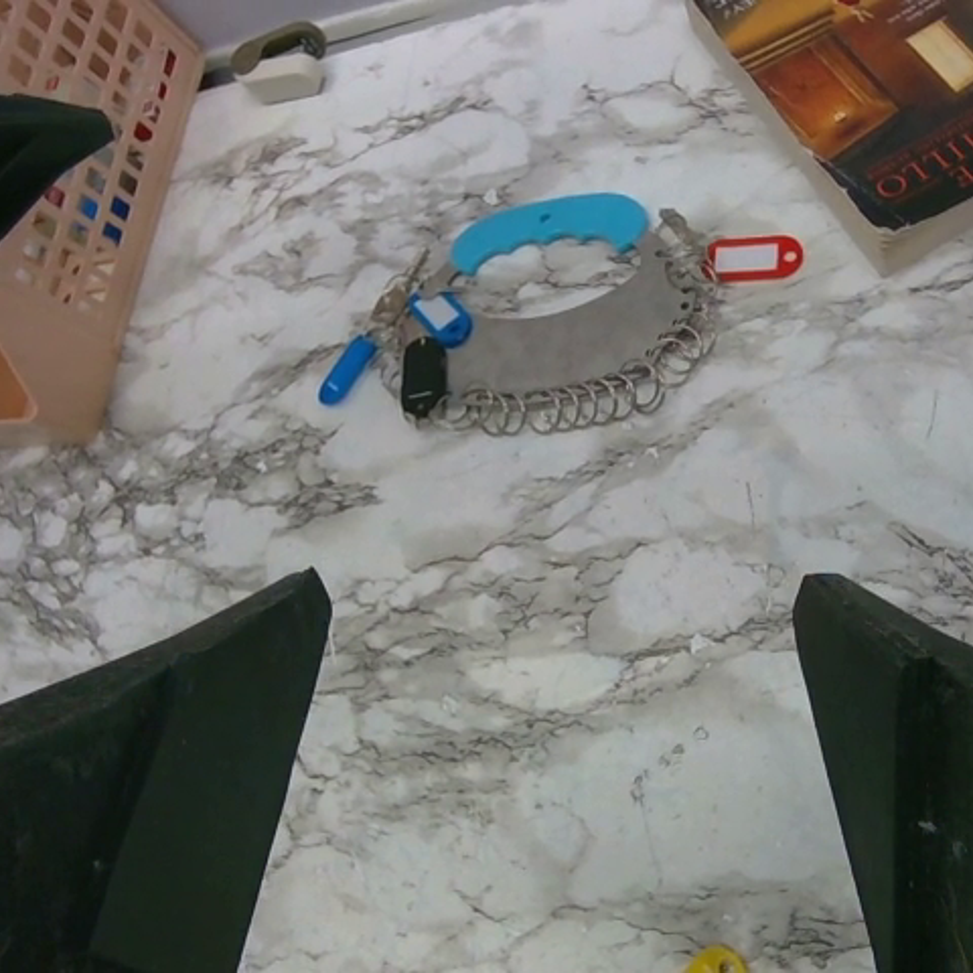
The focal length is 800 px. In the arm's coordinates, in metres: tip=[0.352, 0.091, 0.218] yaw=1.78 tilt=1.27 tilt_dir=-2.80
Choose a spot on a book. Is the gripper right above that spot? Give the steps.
Book: pixel (917, 82)
Spot straight below the gripper: (760, 696)
Error right in the image ≈ 0.099 m
Error up in the image ≈ 0.265 m
Image right, in the arm's axes = (cos(yaw), sin(yaw)) = (cos(1.78), sin(1.78)) = (-0.208, 0.978)
Image up, in the arm's axes = (-sin(yaw), cos(yaw)) = (-0.978, -0.208)
Move = error right * image right + error up * image up = 0.099 * (-0.208, 0.978) + 0.265 * (-0.978, -0.208) = (-0.280, 0.042) m
Goal = tip + move = (0.352, 0.091) + (-0.280, 0.042) = (0.072, 0.133) m
Length of the move = sqrt((-0.280)^2 + 0.042^2) = 0.283 m
Lined up (within 0.02 m)? 0.283 >= 0.02, so no
